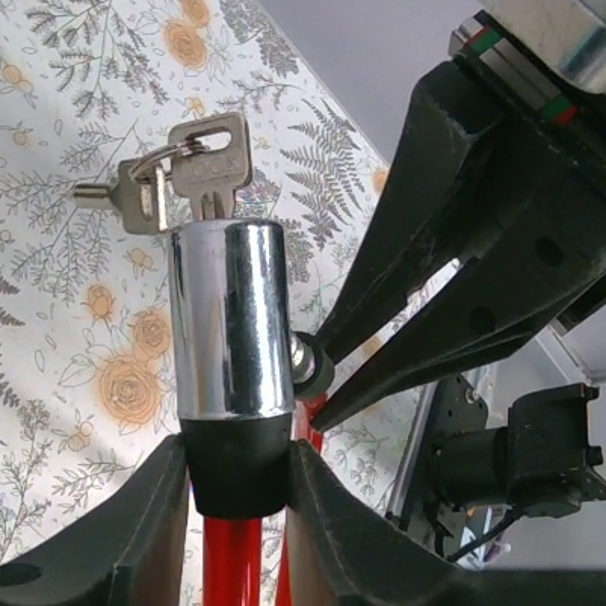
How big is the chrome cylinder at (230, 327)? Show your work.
Physical size ≈ 3.7 cm
Endpoints: (224, 219), (236, 419)
Size in the image = √((236 − 224)² + (419 − 219)²) = 200 px
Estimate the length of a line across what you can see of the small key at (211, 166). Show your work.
Physical size ≈ 1.9 cm
Endpoints: (172, 170), (251, 162)
Size in the image = √((251 − 172)² + (170 − 162)²) = 79 px
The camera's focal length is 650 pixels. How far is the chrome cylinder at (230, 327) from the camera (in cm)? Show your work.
Depth = focal length × physical size / size in the image = 650 × 3.7 / 200 = 12.0 cm
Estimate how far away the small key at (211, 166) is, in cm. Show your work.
Depth = focal length × physical size / size in the image = 650 × 1.9 / 79 = 15.6 cm
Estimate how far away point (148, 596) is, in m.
0.09
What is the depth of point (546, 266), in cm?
15.1
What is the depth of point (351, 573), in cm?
7.3
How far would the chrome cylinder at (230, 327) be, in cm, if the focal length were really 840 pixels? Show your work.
Depth = focal length × physical size / size in the image = 840 × 3.7 / 200 = 15.5 cm
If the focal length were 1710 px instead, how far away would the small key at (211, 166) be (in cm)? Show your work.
Depth = focal length × physical size / size in the image = 1710 × 1.9 / 79 = 41.1 cm
